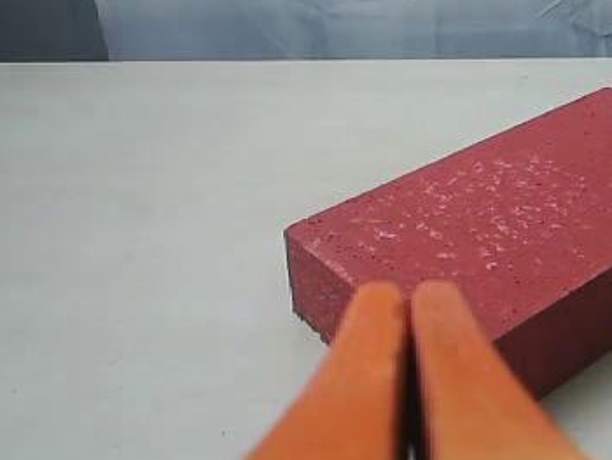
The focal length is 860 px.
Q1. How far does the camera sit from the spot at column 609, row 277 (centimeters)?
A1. 36.8

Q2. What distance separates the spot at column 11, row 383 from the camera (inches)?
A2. 16.3

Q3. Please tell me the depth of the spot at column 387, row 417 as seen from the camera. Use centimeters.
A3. 8.5

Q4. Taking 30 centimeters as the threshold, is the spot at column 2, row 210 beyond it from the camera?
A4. yes

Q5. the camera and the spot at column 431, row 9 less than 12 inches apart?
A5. no

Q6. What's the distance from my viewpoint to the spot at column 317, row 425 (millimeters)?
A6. 84

